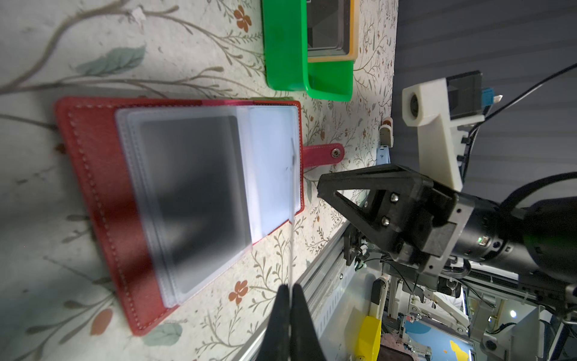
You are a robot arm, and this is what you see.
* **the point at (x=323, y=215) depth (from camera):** 278 mm
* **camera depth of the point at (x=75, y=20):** 75 mm
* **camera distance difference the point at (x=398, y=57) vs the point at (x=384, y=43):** 140 mm
